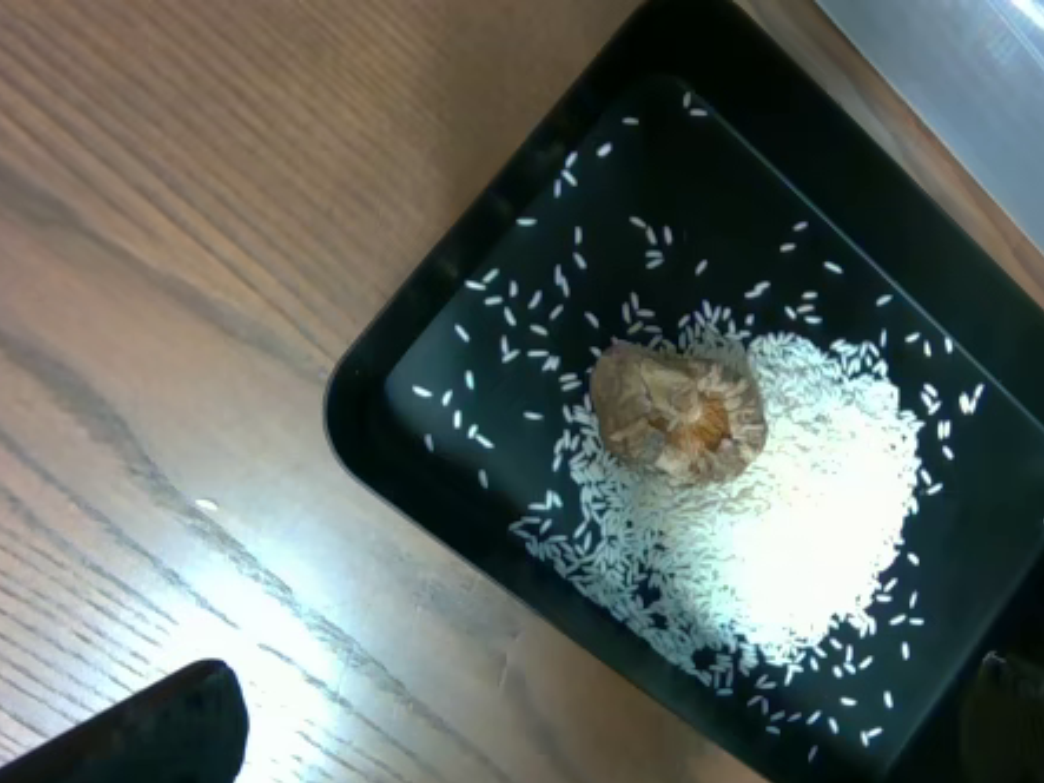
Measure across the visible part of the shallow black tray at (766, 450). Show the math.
Real span ≈ 19.4 cm
Opposite edges: (606, 661), (943, 219)
Apparent span = √((943 - 606)² + (661 - 219)²) = 556 px
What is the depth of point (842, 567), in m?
0.29
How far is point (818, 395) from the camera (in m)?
0.29
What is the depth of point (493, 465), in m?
0.26
